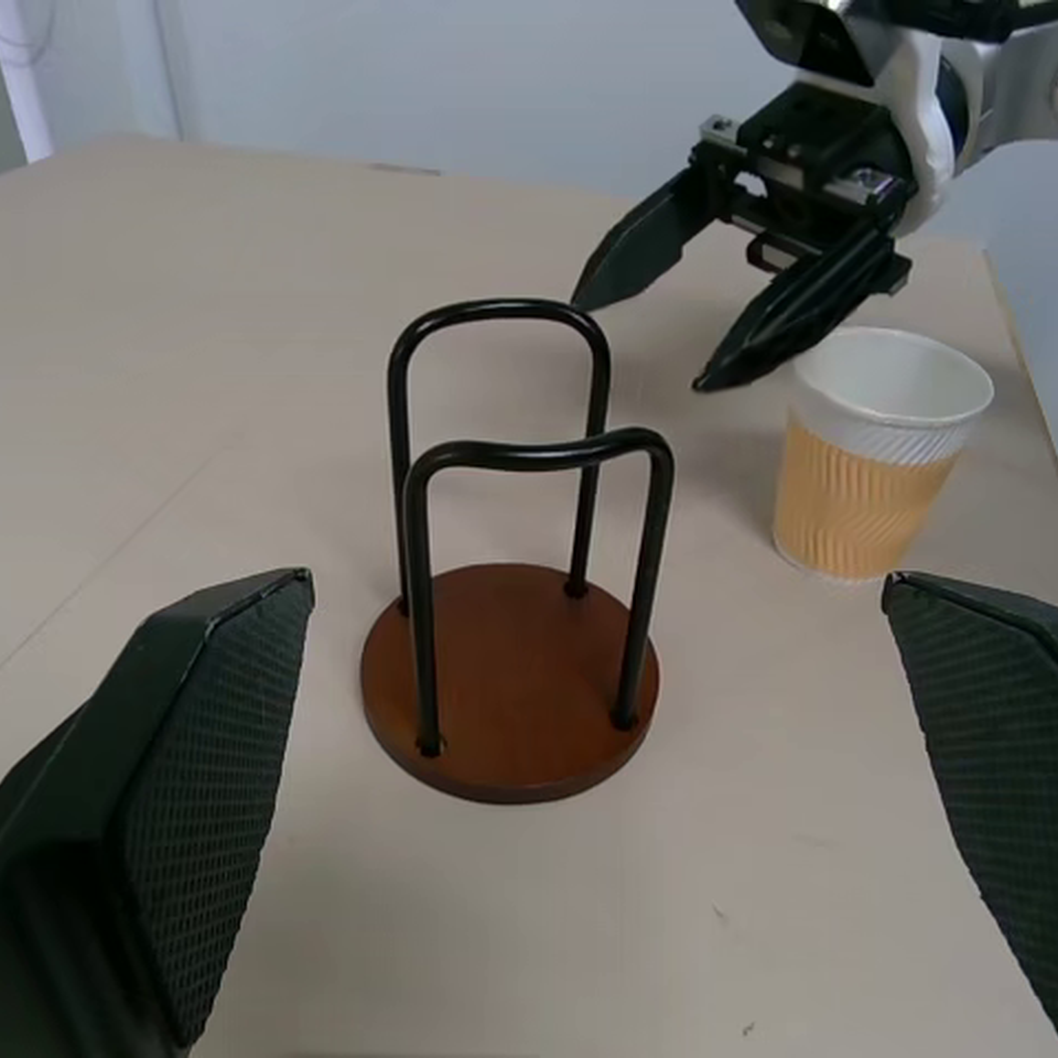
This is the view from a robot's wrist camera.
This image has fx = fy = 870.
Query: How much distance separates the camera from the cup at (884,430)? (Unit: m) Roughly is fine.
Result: 0.30 meters
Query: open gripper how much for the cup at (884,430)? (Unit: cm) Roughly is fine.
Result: 6 centimeters
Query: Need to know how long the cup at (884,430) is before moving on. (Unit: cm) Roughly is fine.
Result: 10 centimeters
